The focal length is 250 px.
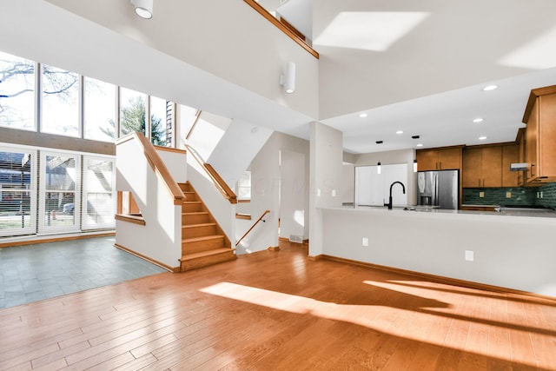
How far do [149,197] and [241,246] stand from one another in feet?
9.87

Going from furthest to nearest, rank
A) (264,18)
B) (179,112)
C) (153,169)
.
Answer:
(179,112)
(153,169)
(264,18)

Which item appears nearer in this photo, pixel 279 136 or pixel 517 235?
pixel 517 235

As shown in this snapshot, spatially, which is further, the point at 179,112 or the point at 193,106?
the point at 179,112

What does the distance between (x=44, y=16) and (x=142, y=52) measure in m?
0.68

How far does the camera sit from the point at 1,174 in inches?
212

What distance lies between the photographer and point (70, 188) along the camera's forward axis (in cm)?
633

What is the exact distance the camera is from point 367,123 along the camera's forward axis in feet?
15.0

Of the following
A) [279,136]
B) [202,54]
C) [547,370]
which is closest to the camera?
[547,370]

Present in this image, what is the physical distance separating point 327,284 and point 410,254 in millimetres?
1471

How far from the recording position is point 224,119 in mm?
4598

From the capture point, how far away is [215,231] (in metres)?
4.77

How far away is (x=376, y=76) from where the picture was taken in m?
3.72

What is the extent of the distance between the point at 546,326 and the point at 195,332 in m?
3.22

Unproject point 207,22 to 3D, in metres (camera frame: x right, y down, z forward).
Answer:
(-0.78, -1.80, 2.75)

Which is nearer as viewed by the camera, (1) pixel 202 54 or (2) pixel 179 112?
(1) pixel 202 54

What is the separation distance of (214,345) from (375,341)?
131 cm

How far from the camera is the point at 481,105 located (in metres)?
3.57

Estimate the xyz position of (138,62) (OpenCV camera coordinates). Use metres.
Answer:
(-1.43, -1.26, 2.55)

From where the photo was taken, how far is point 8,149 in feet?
17.9

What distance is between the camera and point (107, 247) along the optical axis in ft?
17.3

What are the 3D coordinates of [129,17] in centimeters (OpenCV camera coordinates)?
(-130, -146, 217)

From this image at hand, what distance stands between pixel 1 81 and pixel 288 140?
21.7 feet
